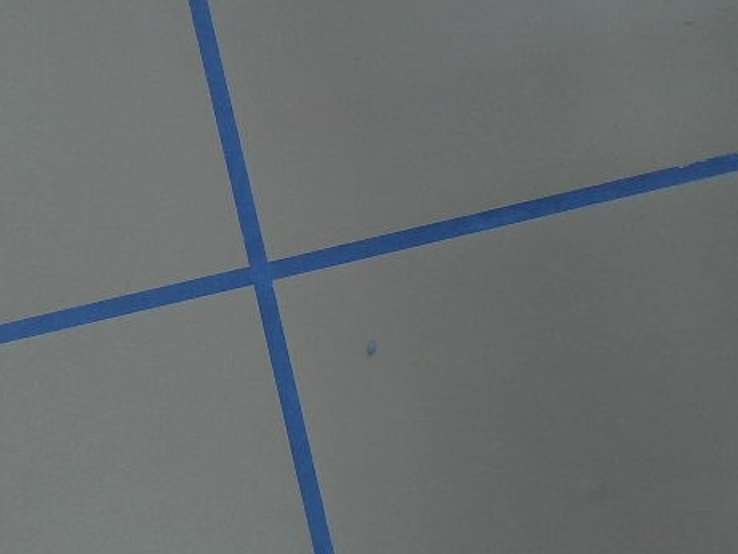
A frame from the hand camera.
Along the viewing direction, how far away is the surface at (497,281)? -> 40.3 cm
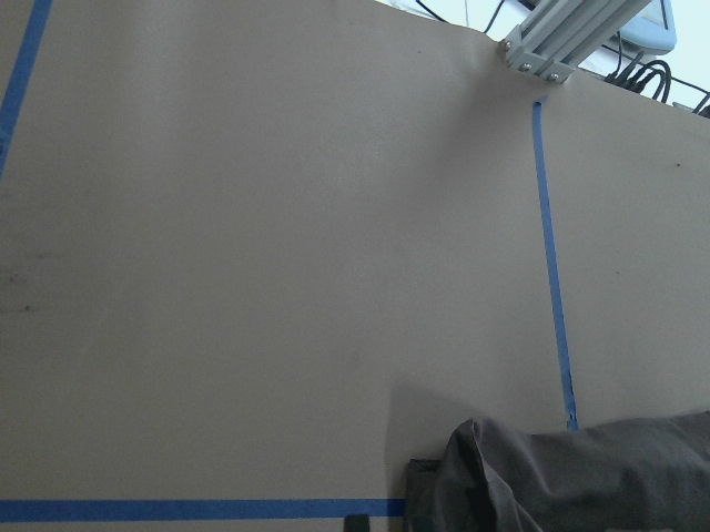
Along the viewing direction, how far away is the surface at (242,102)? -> 36.8 cm
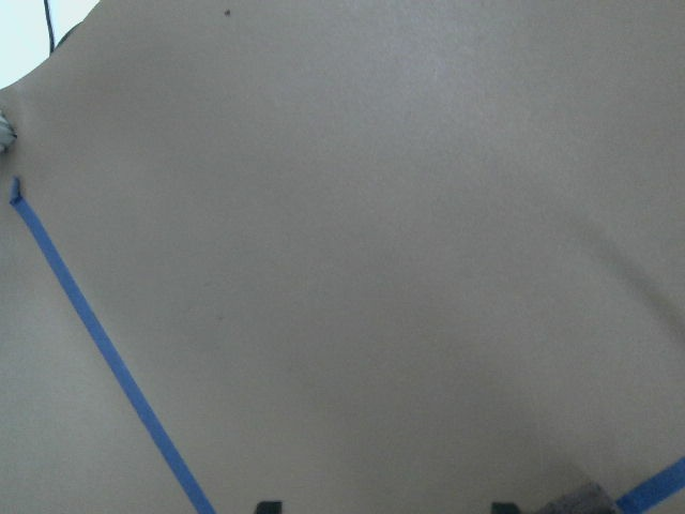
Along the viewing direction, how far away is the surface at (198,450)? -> 28.0 cm
